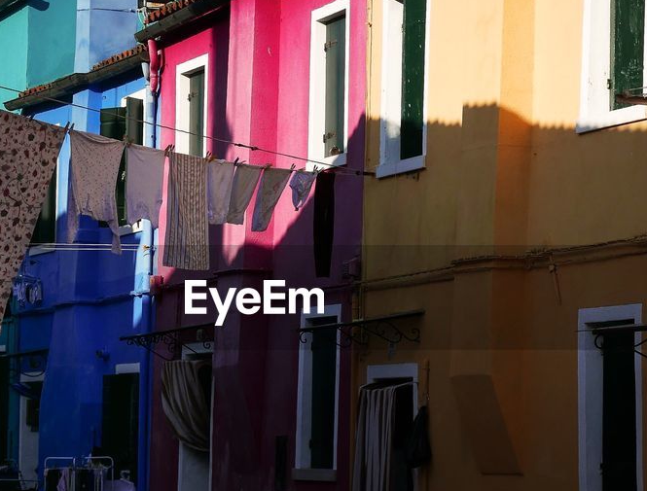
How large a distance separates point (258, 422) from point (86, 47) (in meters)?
8.58

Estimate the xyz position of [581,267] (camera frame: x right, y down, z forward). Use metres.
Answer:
(2.20, 0.19, 15.04)

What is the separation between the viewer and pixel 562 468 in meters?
15.1

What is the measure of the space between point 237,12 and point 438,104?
16.7 ft

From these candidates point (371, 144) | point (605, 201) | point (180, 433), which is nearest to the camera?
point (605, 201)

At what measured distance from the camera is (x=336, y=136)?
1986cm

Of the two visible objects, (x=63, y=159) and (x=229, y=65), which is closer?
(x=229, y=65)

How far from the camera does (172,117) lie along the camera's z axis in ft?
77.7

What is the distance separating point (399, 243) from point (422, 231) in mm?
594

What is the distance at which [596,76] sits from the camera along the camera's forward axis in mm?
15063

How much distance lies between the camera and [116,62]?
25.3 metres

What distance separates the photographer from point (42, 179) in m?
15.4

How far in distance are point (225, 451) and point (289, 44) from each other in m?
5.00

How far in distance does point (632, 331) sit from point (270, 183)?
15.9 feet

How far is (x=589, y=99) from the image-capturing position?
15089 mm

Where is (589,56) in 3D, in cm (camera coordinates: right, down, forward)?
(226, -161, 1510)

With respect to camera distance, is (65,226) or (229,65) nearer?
(229,65)

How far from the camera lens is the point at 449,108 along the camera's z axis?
16.8m

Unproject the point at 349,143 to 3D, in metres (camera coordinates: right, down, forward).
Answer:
(0.29, -1.11, 19.20)

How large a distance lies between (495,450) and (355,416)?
3079 millimetres

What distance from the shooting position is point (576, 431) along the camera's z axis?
14992 millimetres

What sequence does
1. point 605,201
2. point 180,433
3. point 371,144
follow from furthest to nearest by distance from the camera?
point 180,433
point 371,144
point 605,201
